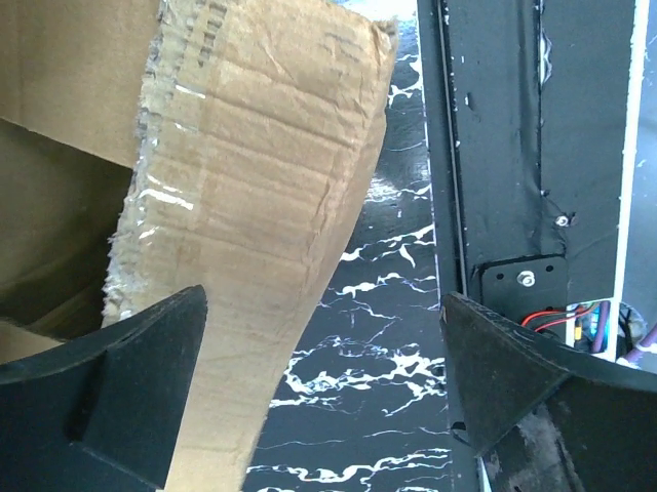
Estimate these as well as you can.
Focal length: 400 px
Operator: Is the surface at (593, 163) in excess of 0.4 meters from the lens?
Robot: no
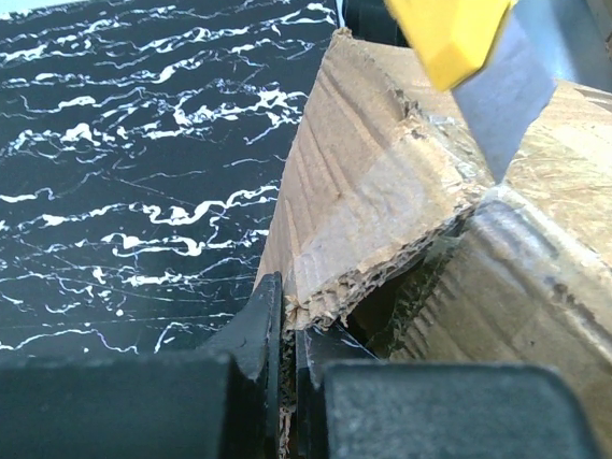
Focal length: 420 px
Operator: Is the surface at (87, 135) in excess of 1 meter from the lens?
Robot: no
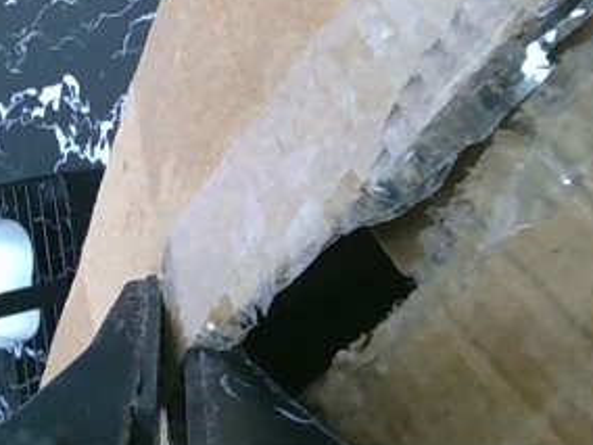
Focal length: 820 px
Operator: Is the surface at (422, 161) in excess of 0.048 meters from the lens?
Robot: yes
